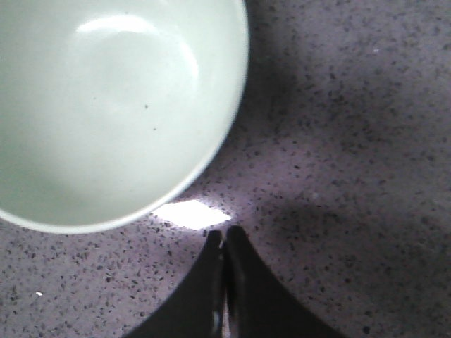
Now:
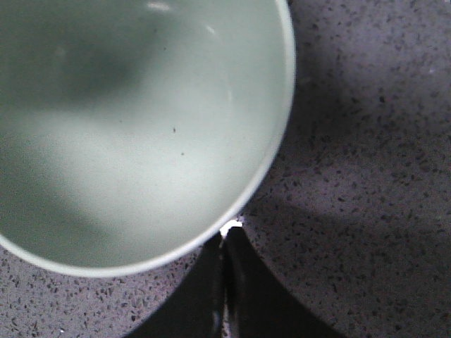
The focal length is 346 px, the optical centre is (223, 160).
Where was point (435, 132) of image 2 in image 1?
[379, 105]
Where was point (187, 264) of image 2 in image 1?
[158, 229]
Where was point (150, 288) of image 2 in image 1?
[124, 251]
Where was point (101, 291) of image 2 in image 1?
[77, 255]
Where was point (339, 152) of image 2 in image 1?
[295, 124]
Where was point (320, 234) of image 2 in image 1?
[279, 199]
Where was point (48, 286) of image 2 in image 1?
[26, 252]
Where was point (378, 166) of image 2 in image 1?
[329, 136]
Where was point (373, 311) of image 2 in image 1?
[326, 266]
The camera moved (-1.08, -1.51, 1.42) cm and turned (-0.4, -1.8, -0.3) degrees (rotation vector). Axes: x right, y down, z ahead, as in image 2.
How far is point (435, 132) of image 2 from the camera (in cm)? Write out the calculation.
In image 1: (379, 105)
Lens distortion: small
Corrected for the turn = (379, 105) rotated by (0.4, 1.8, 0.3) degrees = (393, 103)
Parallax in x = 393 − 435 = -42 px
Pixels from centre = 393 − 223 = 170 px
Depth = (focal length × move right − pixels from centre × move ahead) ÷ parallax = (346 × (-1.08) − 170 × 1.42) ÷ (-42) = (-373.68 − 241.4) ÷ (-42) = -615.08 ÷ (-42) = 14.6 cm
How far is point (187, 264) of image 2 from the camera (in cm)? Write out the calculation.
In image 1: (158, 229)
Lens distortion: small
Corrected for the turn = (158, 229) rotated by (0.4, 1.8, 0.3) degrees = (169, 226)
Parallax in y = 226 − 264 = -38 px
Pixels from centre = 226 − 160 = 66 px
Depth = (focal length × move down − pixels from centre × move ahead) ÷ parallax = (346 × (-1.51) − 66 × 1.42) ÷ (-38) = (-522.46 − 93.72) ÷ (-38) = -616.18 ÷ (-38) = 16.2 cm
